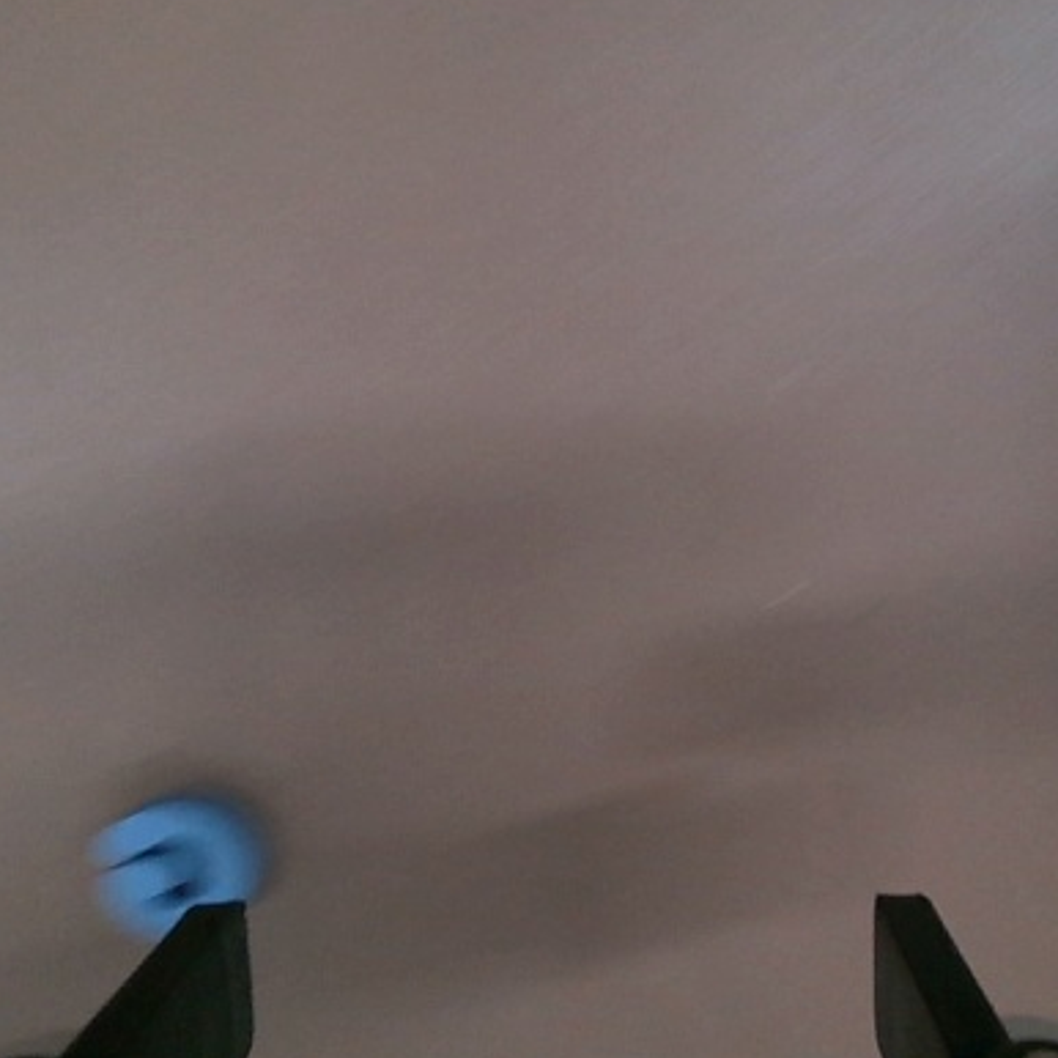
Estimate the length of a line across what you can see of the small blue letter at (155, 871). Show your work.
Physical span ≈ 3.5 cm
Edges: (100, 894), (255, 831)
Span in pixels = √((255 − 100)² + (894 − 831)²) = 167 px
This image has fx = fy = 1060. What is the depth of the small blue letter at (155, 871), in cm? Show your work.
Distance = focal length × physical span ÷ span in pixels = 1060 × 3.5 ÷ 167 = 22.2 cm
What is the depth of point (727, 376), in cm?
21.7
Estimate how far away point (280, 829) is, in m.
0.239
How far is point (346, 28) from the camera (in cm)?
20.7
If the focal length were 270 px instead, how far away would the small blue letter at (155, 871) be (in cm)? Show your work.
Distance = focal length × physical span ÷ span in pixels = 270 × 3.5 ÷ 167 = 5.7 cm
